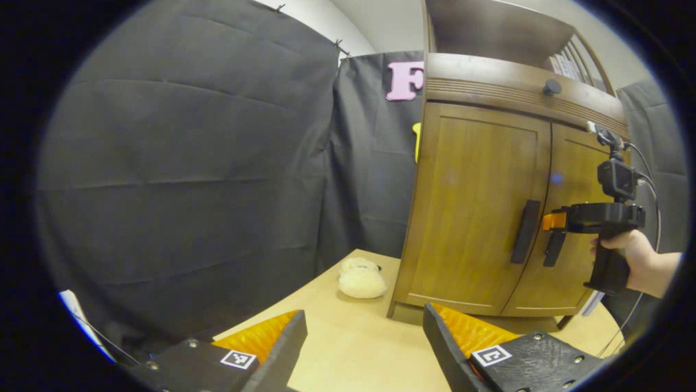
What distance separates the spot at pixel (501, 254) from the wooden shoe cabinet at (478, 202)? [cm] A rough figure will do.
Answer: About 14 cm.
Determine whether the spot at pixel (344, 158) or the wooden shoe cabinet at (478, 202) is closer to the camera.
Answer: The wooden shoe cabinet at (478, 202).
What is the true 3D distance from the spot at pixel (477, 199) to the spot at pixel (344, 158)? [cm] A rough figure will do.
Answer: About 87 cm.
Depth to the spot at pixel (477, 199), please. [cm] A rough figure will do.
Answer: About 36 cm.
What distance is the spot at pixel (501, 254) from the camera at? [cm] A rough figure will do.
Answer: About 35 cm.
